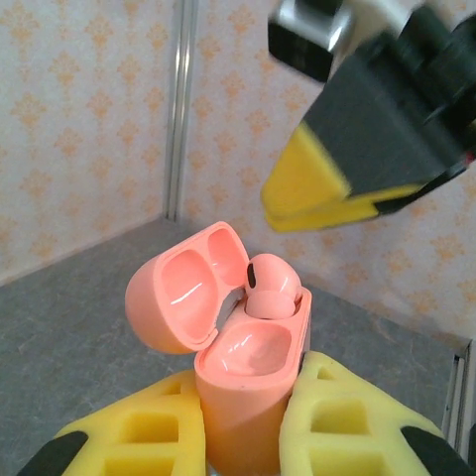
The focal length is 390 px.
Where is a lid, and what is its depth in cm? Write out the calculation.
Pixel: (177, 295)
Opposite edges: (168, 251), (216, 335)
Apparent size = sqrt((216 - 168)^2 + (335 - 251)^2) = 97 px
Real size ≈ 2.1 cm
Distance = focal length * real size / apparent size = 390 * 2.1 / 97 = 8.4 cm
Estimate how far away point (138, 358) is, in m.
0.57
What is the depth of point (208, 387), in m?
0.07
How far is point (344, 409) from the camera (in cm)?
7.1
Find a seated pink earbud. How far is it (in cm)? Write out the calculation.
Pixel: (274, 285)
Opposite edges: (246, 286), (300, 286)
Apparent size = 300 - 246 = 54 px
Real size ≈ 1.5 cm
Distance = focal length * real size / apparent size = 390 * 1.5 / 54 = 10.8 cm
